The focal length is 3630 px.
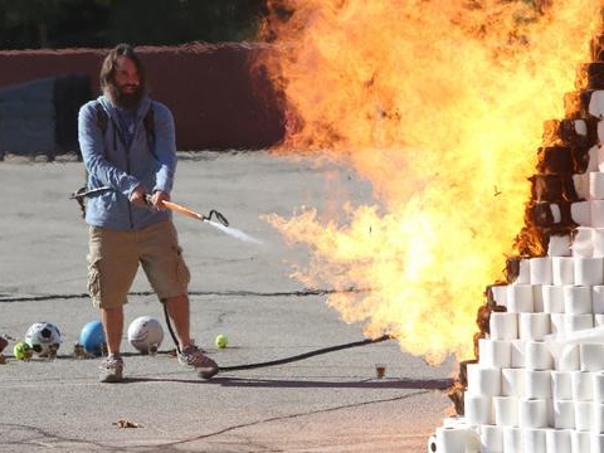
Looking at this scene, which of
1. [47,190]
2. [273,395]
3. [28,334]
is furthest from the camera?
[47,190]

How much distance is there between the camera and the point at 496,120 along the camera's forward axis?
16277mm

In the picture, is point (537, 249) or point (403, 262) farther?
point (403, 262)

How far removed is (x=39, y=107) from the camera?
65835mm

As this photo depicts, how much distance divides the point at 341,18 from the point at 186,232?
68.6 ft

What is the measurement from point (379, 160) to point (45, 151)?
1642 inches

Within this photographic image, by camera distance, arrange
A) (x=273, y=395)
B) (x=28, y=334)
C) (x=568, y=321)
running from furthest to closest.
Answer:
(x=28, y=334) > (x=273, y=395) > (x=568, y=321)

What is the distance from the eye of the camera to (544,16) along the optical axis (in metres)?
16.2

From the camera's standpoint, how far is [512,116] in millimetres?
16168

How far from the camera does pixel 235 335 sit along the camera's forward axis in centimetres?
2560

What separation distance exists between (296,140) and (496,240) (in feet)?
130

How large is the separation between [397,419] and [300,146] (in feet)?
127

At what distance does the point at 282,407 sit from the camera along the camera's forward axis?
19.4m

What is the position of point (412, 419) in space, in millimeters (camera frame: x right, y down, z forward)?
(558, 979, 18404)

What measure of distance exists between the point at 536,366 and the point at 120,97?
7.07 meters

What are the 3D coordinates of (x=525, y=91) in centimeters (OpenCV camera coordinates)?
(100, -60, 1617)

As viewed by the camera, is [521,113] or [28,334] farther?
[28,334]

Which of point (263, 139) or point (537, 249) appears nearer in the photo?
point (537, 249)

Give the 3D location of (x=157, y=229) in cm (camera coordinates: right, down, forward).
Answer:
(-86, 2, 2166)

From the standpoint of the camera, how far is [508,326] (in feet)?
49.0

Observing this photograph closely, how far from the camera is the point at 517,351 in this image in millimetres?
14863

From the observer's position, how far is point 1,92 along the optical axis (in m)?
67.9

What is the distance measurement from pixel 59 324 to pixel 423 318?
343 inches
